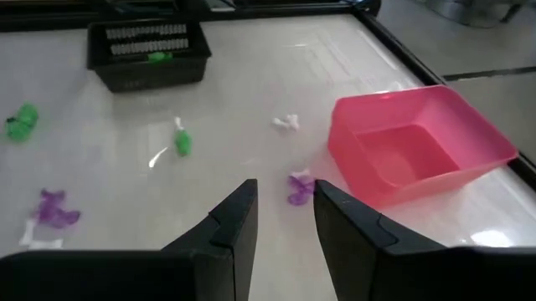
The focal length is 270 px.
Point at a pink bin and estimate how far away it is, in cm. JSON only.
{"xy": [414, 145], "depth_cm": 38.0}
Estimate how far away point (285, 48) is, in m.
0.504
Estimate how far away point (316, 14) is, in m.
0.608
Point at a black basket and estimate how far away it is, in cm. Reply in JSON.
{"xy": [123, 42], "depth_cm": 42.2}
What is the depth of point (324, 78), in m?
0.459
